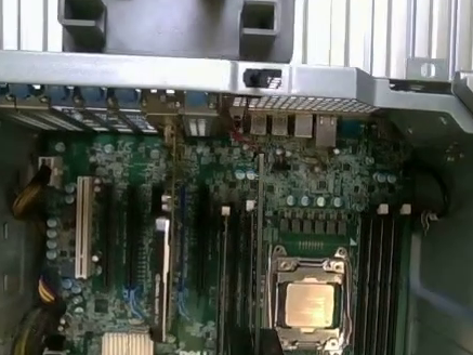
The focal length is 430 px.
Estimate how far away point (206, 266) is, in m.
0.38
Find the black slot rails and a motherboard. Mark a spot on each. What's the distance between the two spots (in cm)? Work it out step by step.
Black slot rails: pixel (383, 281), depth ≈ 38.1 cm
Motherboard: pixel (340, 178), depth ≈ 37.7 cm
Offset in the image plane ≈ 10.1 cm
Depth offset = 38.1 - 37.7 = 0.4 cm
Distance = √(offset in the image plane² + depth offset²) = √(10.1² + 0.4²) = 10.1 cm
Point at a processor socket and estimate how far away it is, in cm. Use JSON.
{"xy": [310, 303], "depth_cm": 37.4}
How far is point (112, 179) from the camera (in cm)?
36.9
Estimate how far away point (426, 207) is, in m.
0.36
